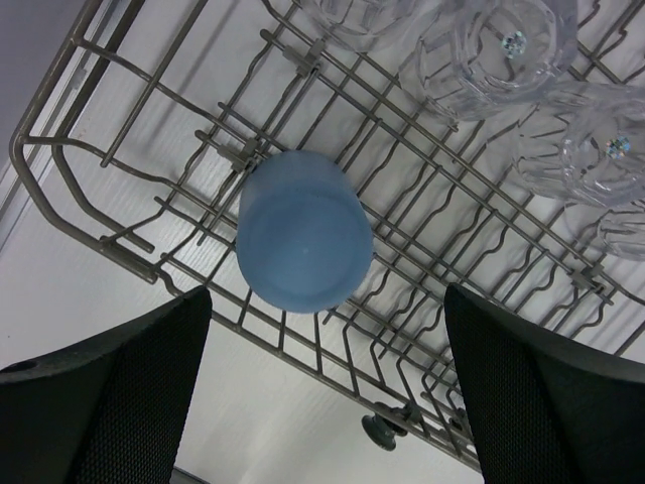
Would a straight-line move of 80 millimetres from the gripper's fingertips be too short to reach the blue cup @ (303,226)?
No.
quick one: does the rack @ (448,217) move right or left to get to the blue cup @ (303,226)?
Left.
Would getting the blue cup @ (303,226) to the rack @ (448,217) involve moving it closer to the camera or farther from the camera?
Farther.
